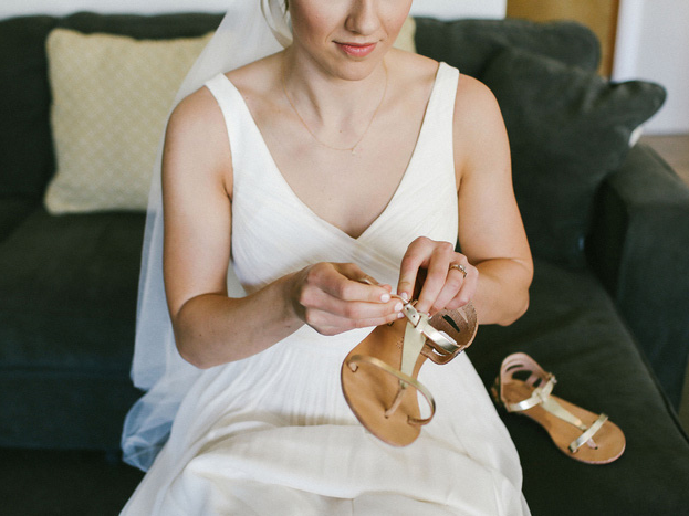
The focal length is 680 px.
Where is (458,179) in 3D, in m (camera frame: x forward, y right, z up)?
(1.21, 0.20, 0.14)

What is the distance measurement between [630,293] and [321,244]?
36.3 inches

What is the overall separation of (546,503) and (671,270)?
0.78 m

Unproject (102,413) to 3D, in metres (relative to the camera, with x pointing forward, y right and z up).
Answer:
(1.75, -0.62, -0.40)

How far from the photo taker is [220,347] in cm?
104

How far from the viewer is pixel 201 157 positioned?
1124 millimetres

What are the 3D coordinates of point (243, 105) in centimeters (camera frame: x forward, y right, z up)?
(116, -17, 26)

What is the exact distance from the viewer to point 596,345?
1465 mm

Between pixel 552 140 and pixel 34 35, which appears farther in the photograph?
pixel 34 35

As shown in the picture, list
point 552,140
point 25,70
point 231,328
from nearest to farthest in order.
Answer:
point 231,328, point 552,140, point 25,70

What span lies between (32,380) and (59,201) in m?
0.60

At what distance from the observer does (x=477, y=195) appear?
3.91 ft

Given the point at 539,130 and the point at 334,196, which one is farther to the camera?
the point at 539,130

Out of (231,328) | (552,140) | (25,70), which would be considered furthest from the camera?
(25,70)

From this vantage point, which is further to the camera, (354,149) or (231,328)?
(354,149)

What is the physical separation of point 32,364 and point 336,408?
0.99 m

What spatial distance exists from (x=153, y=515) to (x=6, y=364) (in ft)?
2.96

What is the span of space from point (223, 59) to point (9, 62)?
1.16 m

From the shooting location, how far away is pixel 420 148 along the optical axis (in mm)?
1168

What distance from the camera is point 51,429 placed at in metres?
1.78

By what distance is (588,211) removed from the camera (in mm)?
1795

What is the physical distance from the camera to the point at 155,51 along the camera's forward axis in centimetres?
202

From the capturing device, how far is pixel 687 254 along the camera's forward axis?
5.27 feet
